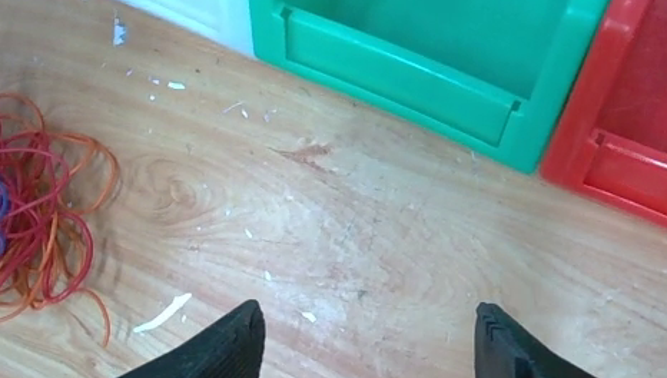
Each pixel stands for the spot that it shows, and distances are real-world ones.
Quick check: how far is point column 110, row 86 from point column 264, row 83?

~8.0 centimetres.

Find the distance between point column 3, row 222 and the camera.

~29.6 centimetres.

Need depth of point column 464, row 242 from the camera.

~25.2 centimetres.

